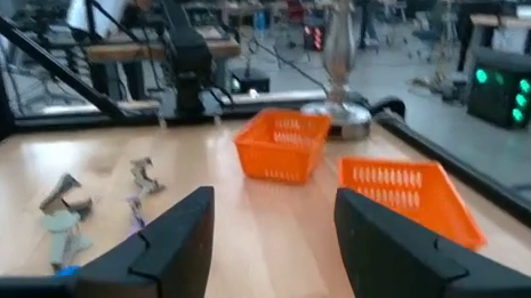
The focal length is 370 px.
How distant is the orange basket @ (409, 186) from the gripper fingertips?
37 cm
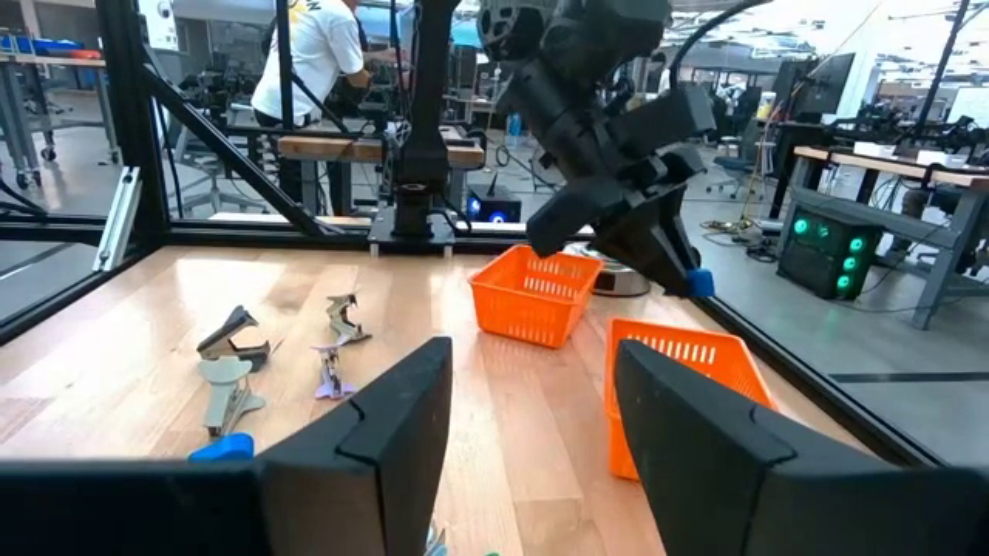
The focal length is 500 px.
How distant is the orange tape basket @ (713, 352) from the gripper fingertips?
37 cm
